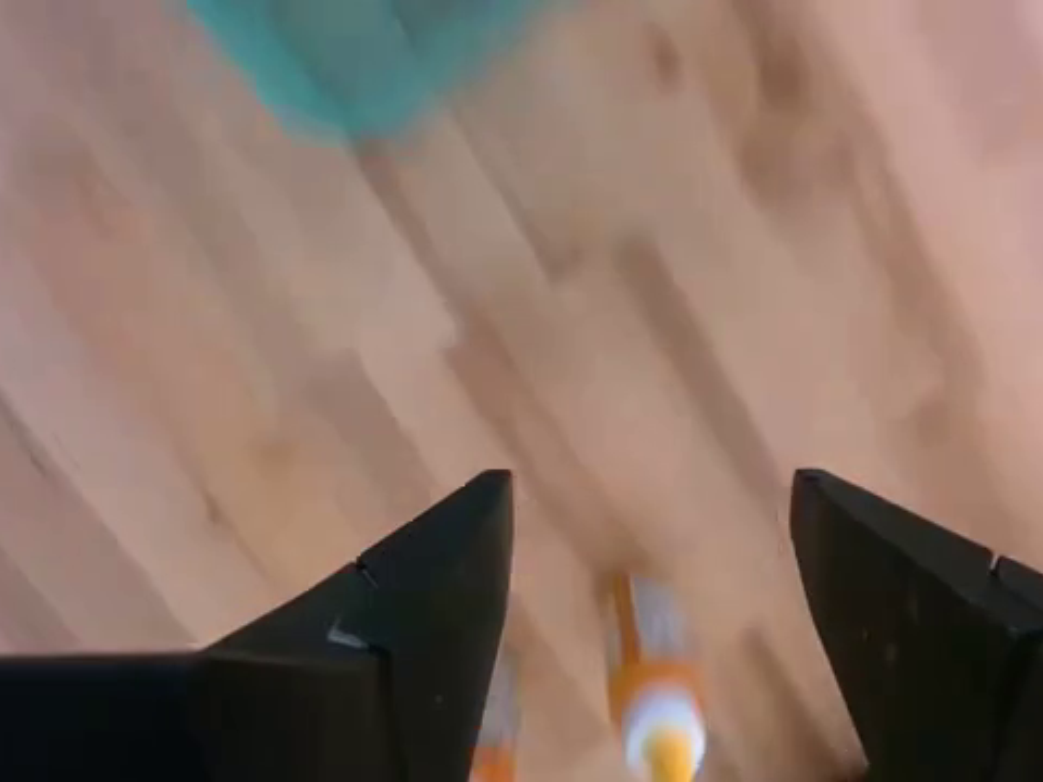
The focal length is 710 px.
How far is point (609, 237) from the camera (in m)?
0.293
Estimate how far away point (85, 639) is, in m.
0.313
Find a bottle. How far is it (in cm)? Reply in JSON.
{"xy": [655, 683], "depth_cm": 24.7}
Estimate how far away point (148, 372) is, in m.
0.293
